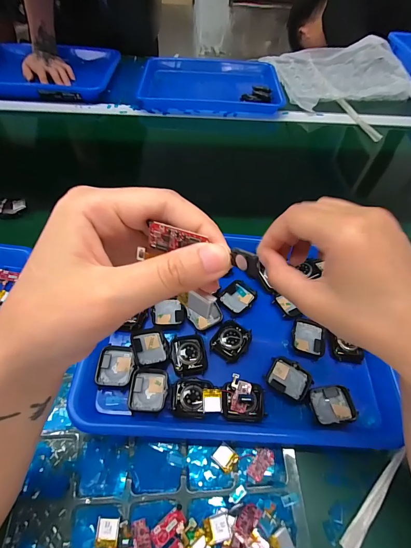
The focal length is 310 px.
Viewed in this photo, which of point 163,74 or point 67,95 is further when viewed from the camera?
point 163,74

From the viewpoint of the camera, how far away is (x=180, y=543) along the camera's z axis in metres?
0.248

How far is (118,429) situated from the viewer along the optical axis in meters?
0.283

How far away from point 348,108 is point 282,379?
64.1cm

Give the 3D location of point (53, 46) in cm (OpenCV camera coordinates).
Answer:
(-36.6, -54.7, 73.6)

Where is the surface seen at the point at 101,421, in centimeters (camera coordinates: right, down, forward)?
(-9.7, 13.7, 28.4)

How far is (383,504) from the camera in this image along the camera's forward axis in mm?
273

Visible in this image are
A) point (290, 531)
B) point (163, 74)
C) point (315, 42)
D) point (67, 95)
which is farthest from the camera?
point (315, 42)

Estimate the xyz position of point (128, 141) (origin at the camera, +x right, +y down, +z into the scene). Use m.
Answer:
(-0.277, -0.477, 1.102)

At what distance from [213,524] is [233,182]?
146.7 cm

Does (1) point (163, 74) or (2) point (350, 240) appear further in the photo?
(1) point (163, 74)

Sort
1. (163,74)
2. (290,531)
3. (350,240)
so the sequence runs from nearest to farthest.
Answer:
(350,240)
(290,531)
(163,74)

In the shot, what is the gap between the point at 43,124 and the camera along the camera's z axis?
3.352 ft

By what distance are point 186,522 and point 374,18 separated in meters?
1.438

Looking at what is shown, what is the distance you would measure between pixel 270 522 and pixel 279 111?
71.4 cm

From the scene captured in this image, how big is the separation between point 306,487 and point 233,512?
74 mm

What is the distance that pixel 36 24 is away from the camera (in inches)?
27.18

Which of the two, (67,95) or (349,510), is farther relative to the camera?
(67,95)

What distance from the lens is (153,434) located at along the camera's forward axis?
0.958 ft

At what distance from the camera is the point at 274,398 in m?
0.315

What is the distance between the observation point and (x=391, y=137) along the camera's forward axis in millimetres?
1413

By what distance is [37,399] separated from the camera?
16.7 cm

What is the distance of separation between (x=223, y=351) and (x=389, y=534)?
0.685 feet
